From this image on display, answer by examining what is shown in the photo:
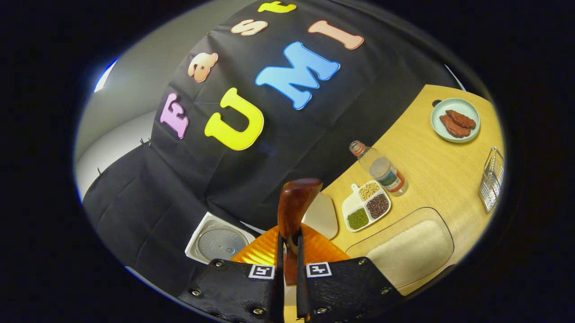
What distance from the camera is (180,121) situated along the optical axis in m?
0.75

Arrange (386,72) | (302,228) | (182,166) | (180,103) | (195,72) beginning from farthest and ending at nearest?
(182,166)
(180,103)
(195,72)
(386,72)
(302,228)

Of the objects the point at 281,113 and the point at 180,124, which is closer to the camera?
the point at 281,113

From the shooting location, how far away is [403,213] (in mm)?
269

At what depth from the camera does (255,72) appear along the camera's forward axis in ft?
1.93

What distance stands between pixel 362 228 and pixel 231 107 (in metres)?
0.85

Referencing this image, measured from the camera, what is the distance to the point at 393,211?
0.31 metres

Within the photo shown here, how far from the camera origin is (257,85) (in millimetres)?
624

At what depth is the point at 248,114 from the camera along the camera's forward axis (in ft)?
2.27

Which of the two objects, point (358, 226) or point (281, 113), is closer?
point (358, 226)

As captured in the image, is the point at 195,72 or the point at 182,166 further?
the point at 182,166

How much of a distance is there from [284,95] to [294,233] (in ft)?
2.26

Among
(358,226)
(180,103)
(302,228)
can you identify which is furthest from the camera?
(180,103)

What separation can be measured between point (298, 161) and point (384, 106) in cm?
58.4

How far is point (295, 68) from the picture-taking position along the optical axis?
0.56m

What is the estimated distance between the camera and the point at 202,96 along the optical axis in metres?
0.67

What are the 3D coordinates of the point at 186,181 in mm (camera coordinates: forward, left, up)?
(936, 805, -155)

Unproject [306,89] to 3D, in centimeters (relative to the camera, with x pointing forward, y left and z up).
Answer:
(60.6, -8.9, 40.4)

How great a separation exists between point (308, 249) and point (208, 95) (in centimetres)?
91.7

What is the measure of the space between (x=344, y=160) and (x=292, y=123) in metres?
0.36

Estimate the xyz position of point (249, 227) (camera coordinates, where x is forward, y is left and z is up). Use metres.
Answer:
(0.985, 0.297, -0.558)

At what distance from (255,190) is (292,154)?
0.35m

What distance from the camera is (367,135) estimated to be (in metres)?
0.66
